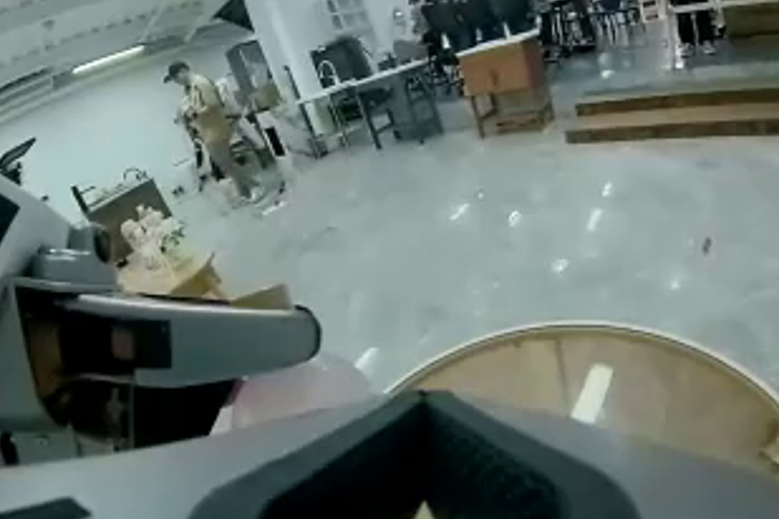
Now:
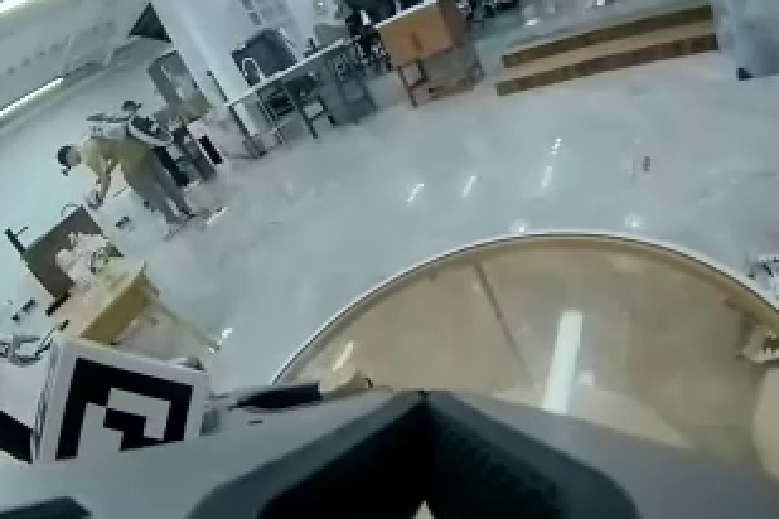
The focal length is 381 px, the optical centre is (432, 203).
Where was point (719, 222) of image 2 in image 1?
[766, 319]
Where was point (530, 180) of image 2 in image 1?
[589, 237]
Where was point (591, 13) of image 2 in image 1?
[669, 75]
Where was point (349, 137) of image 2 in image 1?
[413, 155]
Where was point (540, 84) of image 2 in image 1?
[611, 139]
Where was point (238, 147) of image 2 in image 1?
[302, 143]
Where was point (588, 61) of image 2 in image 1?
[662, 125]
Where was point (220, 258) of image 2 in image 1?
[275, 252]
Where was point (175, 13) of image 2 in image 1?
[262, 5]
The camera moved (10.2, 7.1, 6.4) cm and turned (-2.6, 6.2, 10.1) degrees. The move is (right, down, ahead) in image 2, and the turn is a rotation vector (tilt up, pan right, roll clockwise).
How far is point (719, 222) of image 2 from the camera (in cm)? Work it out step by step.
In image 1: (766, 319)
Lens distortion: too large to triangulate
Estimated depth ~ 88.7 cm
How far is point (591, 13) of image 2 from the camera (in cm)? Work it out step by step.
In image 1: (669, 75)
Lens distortion: too large to triangulate
Estimated depth ~ 254.4 cm
